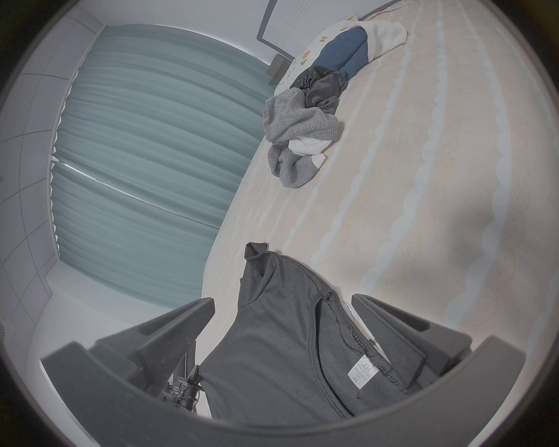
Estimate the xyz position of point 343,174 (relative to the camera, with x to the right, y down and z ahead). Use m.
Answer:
(0.094, -0.072, 0.206)

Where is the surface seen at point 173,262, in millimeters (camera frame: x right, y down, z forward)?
(-1279, 480, 1563)

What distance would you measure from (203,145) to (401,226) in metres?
1.513

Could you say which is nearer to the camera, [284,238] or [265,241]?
[284,238]

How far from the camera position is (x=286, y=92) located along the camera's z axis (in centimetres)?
29.0

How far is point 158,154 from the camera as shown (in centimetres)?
107.4

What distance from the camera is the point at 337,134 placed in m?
0.231

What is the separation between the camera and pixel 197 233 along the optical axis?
1.504 metres

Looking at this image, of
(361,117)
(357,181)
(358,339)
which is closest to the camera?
(358,339)

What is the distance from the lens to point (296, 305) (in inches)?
7.16

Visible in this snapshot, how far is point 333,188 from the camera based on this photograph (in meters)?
0.215

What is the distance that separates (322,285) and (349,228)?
75mm

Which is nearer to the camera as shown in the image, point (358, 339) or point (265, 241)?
point (358, 339)

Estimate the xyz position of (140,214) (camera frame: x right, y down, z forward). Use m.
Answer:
(-1.450, -0.091, 1.224)

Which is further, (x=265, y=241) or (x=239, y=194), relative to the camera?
(x=239, y=194)

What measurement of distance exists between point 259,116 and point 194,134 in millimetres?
618

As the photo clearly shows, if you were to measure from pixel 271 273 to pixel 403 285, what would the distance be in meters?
0.201

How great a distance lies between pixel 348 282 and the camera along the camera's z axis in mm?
144

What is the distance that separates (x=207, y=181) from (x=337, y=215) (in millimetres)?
1425

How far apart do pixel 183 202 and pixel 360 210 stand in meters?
1.579

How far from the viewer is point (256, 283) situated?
285mm

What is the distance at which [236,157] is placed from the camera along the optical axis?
1326mm

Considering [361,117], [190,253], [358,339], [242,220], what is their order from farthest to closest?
[190,253]
[242,220]
[361,117]
[358,339]
